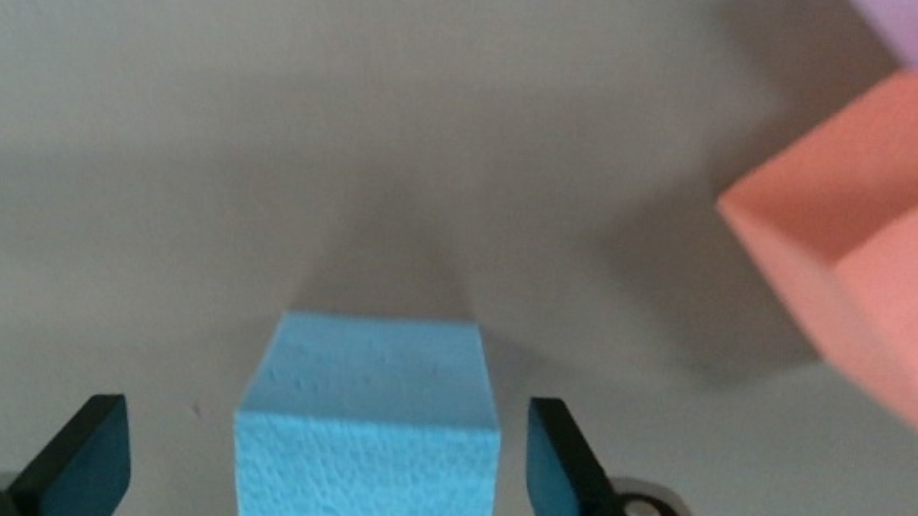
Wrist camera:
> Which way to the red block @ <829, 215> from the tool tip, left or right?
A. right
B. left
A.
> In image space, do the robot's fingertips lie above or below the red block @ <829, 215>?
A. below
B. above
A.
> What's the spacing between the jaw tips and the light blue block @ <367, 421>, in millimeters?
22 millimeters
